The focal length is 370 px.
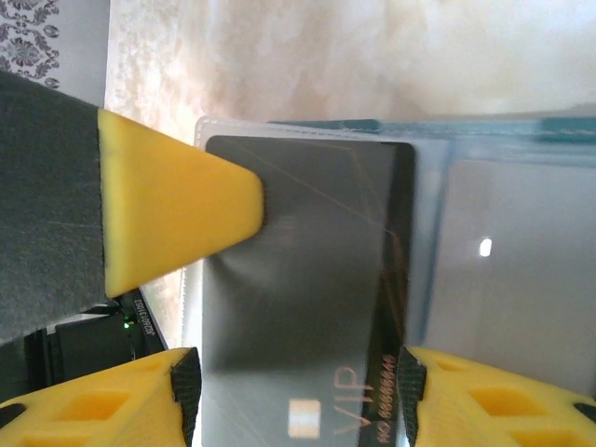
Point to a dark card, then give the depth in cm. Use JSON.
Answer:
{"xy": [307, 270], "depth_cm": 9.6}

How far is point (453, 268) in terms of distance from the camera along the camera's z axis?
86mm

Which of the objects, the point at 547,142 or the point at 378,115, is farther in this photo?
the point at 378,115

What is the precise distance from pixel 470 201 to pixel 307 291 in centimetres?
4.5

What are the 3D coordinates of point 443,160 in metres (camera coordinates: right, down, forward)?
(0.035, -0.016, 0.087)

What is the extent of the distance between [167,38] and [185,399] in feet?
0.797

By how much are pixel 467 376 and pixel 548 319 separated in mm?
20

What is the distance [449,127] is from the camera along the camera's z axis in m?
0.095

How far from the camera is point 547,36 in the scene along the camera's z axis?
77mm

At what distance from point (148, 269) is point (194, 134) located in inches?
6.31

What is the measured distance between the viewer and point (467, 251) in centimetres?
8.4

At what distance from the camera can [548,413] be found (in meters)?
0.060

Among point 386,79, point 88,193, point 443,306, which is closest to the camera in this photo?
point 88,193

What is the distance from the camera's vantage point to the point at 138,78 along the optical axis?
0.303 m

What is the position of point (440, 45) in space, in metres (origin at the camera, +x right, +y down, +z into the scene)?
(0.038, -0.048, 0.095)

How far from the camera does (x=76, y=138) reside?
0.067 metres

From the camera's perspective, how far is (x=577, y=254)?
6.8 centimetres
